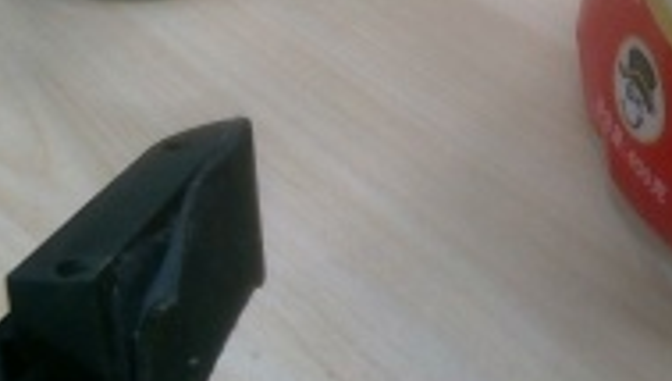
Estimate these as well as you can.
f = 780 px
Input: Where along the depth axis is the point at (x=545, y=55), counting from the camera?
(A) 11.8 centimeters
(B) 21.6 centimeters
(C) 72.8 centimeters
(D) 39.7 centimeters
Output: B
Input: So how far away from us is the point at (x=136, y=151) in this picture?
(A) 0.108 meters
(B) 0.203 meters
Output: B
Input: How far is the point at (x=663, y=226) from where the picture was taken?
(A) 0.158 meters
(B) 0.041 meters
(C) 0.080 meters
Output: A
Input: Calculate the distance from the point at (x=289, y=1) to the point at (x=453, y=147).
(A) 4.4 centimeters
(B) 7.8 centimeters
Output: B
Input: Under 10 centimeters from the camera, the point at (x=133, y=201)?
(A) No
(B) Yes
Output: B
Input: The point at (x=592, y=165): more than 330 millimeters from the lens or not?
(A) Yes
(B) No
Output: B
